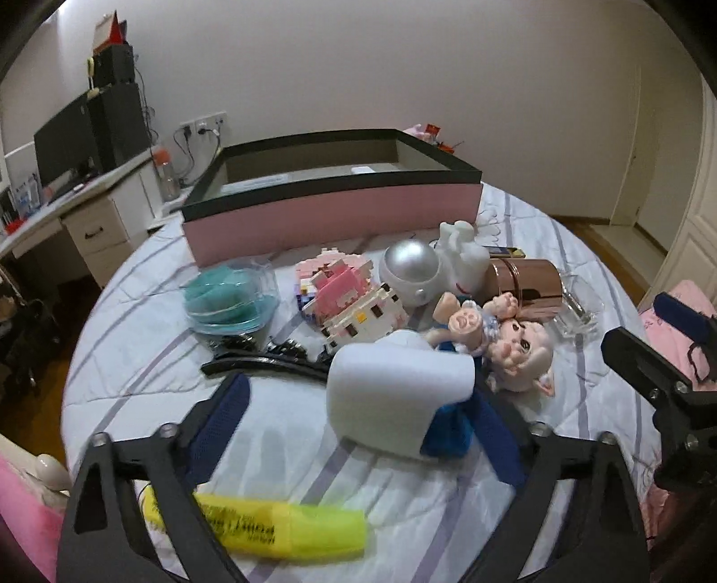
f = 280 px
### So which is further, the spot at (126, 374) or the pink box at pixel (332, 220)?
the pink box at pixel (332, 220)

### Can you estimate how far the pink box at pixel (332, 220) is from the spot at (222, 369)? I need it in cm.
About 14.6 centimeters, straight-line.

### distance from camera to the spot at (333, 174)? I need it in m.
About 0.363 meters.

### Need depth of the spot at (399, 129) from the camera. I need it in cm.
That's 121.8 centimeters.

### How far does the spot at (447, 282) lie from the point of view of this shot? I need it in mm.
It's roughly 159 millimeters from the lens.

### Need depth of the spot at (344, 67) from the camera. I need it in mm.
Depth: 955 millimeters.

